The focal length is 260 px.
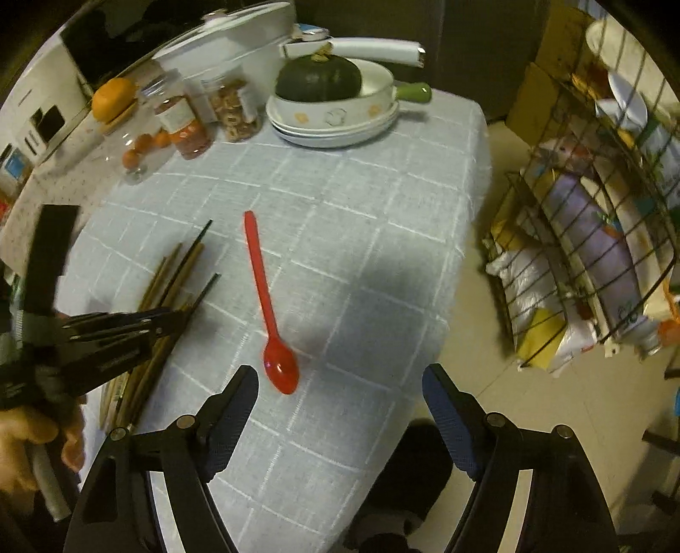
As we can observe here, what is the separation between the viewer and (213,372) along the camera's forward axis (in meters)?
0.213

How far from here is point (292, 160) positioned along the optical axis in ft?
0.936

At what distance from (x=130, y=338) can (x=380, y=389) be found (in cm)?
18.7

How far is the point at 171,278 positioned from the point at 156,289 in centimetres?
2.4

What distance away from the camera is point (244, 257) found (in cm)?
24.7

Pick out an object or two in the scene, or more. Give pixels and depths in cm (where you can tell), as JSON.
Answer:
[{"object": "wire rack", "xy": [595, 234]}, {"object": "green squash", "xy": [318, 79], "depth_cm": 20.5}, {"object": "red spoon", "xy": [262, 277], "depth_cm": 23.8}]

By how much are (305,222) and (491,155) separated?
69.4 centimetres

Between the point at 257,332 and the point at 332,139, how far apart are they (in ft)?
0.731

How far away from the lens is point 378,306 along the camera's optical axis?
222 millimetres

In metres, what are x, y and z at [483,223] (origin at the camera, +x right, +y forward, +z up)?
(0.327, 0.527, 0.174)

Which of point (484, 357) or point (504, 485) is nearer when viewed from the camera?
point (504, 485)

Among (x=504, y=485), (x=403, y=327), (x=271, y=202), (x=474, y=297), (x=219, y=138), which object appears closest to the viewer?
(x=504, y=485)

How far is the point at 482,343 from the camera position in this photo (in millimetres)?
450

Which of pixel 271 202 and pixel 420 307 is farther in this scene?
pixel 271 202

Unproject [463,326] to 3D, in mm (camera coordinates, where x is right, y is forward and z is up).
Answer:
(235, 464, -53)

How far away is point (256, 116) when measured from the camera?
0.965ft

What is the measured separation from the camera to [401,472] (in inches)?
12.82

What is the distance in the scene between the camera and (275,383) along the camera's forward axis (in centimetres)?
20.5
